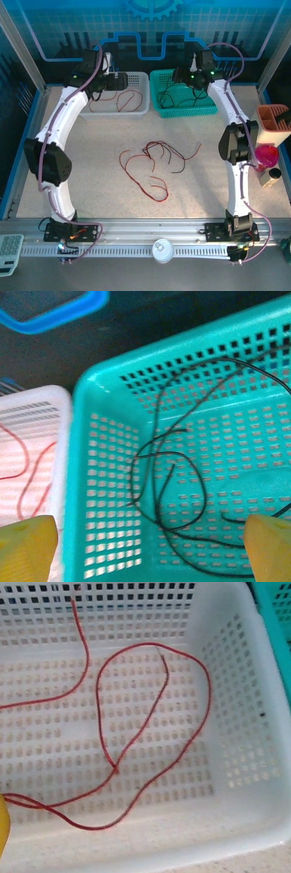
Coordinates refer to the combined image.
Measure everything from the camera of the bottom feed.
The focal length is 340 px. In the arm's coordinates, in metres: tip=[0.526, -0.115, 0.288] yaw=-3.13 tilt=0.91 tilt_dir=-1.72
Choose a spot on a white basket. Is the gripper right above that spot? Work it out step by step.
White basket: pixel (241, 698)
Where the gripper would land: (123, 833)
Error right in the image ≈ 0.104 m
Error up in the image ≈ 0.124 m
Image right, in the arm's axes = (cos(yaw), sin(yaw)) = (cos(-3.13), sin(-3.13)) = (-1.000, -0.012)
Image up, in the arm's axes = (-sin(yaw), cos(yaw)) = (0.012, -1.000)
Move = error right × image right + error up × image up = 0.104 × (-1.000, -0.012) + 0.124 × (0.012, -1.000) = (-0.103, -0.125) m
New position = tip + move = (0.526, -0.115) + (-0.103, -0.125) = (0.423, -0.240) m
Distance to move = √((-0.103)² + (-0.125)²) = 0.162 m
Lined up (within 0.02 m)? 0.162 ≥ 0.02, so no
